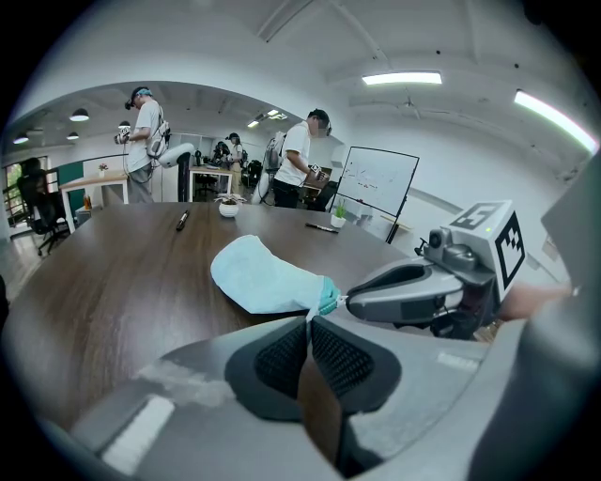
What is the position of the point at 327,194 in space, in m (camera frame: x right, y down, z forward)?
(0.531, -1.191, 3.278)

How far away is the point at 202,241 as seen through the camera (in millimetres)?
275

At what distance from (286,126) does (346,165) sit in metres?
3.834

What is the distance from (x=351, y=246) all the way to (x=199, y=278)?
44.0cm

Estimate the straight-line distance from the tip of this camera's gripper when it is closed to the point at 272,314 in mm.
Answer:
98

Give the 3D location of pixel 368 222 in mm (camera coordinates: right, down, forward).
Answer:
(1498, -527, 3167)

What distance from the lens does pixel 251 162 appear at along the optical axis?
455.2cm

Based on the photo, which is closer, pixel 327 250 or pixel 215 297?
pixel 215 297

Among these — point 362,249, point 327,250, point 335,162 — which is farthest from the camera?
point 335,162

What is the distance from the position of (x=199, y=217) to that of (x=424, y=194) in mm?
3257

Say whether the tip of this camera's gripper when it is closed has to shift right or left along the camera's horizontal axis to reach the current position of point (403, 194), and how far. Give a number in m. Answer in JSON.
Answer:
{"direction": "right", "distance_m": 1.407}

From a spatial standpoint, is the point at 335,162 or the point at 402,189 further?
the point at 335,162

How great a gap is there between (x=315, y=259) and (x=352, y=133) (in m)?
4.013

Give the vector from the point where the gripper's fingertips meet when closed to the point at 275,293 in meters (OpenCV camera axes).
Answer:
(-0.048, 0.014, 0.075)

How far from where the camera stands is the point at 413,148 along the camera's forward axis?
2.081 metres

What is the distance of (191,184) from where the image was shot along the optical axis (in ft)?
6.290

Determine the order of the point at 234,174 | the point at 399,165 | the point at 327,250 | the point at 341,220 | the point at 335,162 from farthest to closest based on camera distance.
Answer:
the point at 335,162, the point at 234,174, the point at 399,165, the point at 341,220, the point at 327,250

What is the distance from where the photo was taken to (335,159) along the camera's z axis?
10.827ft

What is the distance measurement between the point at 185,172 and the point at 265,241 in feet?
8.369

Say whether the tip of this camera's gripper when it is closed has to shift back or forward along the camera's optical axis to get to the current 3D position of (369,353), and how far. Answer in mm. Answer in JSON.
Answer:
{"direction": "back", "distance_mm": 59}

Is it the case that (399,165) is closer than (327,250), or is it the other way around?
(327,250)

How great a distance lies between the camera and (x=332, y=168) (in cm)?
351.5

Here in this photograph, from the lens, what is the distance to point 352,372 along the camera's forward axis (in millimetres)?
59

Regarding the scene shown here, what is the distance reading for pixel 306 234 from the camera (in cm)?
46.6

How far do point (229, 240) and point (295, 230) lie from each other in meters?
0.220

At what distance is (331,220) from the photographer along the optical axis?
2.185 feet

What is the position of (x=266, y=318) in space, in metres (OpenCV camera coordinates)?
(-0.052, 0.099, 0.172)
